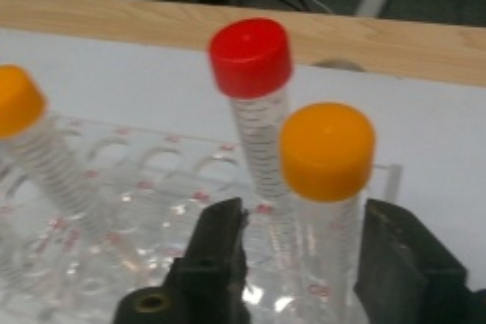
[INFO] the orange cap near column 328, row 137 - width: 0.019 m.
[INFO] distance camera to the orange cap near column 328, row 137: 0.090 m.
